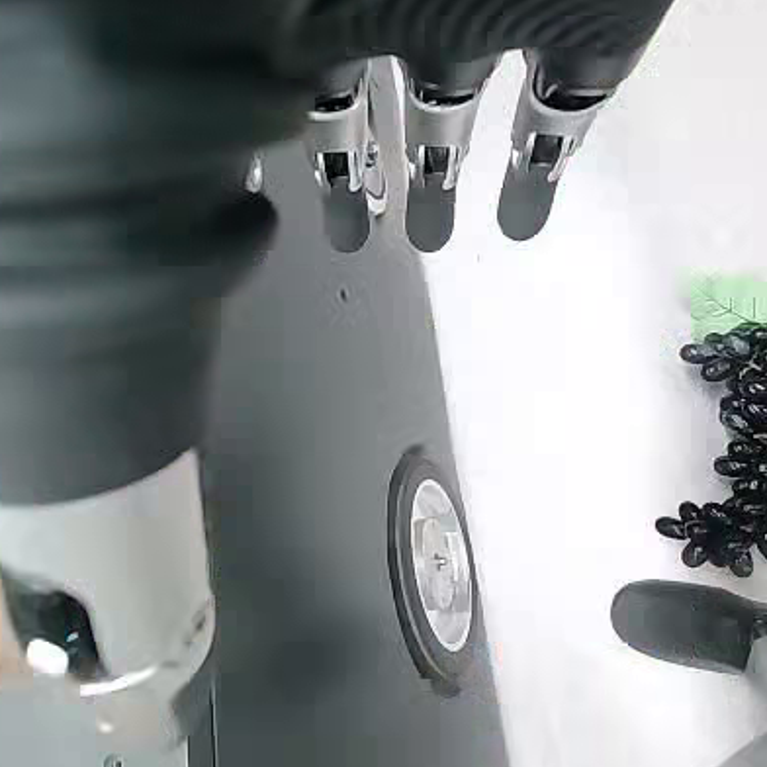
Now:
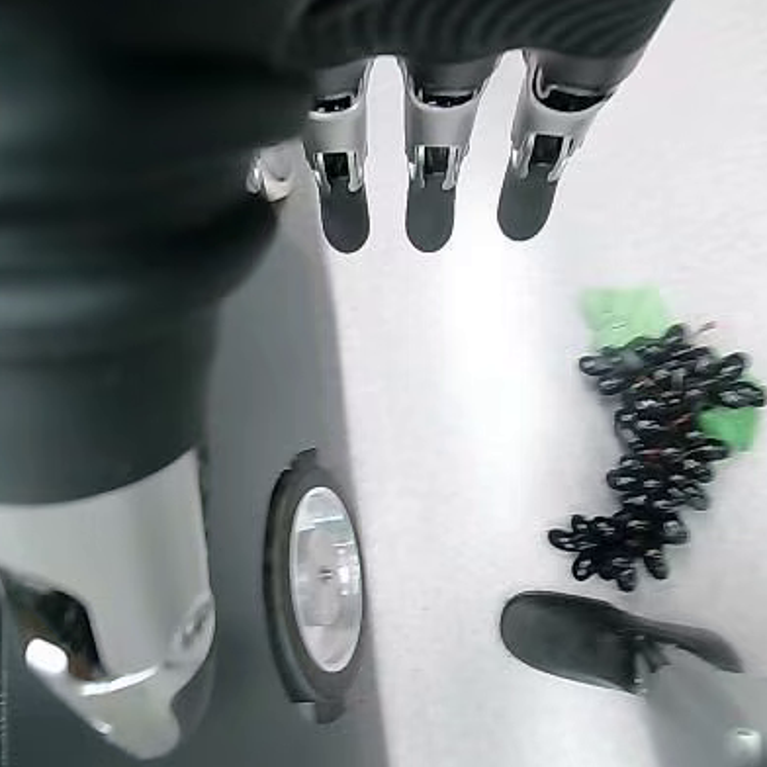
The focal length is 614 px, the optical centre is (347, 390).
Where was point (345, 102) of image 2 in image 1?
on the gripper
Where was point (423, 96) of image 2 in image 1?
on the gripper
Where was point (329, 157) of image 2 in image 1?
on the gripper
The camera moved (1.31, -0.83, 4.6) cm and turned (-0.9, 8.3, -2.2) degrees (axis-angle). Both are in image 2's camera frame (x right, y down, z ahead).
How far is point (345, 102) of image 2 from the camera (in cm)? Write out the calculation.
Match in image 1: it moves with the camera, so can't triangulate
Estimated depth ≈ 14.3 cm
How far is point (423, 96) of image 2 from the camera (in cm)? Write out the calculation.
Match in image 1: it moves with the camera, so can't triangulate
Estimated depth ≈ 14.3 cm
